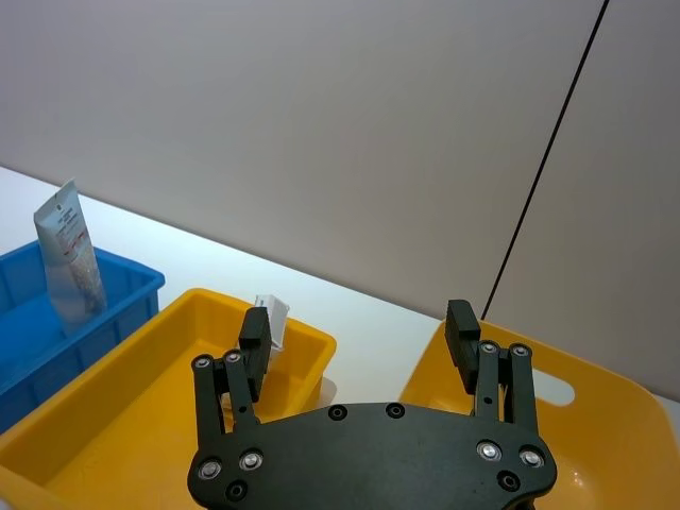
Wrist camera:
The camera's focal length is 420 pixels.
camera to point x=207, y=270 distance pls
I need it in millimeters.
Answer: Around 623mm.
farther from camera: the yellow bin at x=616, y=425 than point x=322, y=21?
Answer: No
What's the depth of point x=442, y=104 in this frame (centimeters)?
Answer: About 48.0cm from the camera.
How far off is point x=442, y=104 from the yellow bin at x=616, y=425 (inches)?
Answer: I'd say 14.8in.
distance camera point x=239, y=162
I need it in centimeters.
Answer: I'd estimate 61.8cm.
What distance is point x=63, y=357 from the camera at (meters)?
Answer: 0.374m.
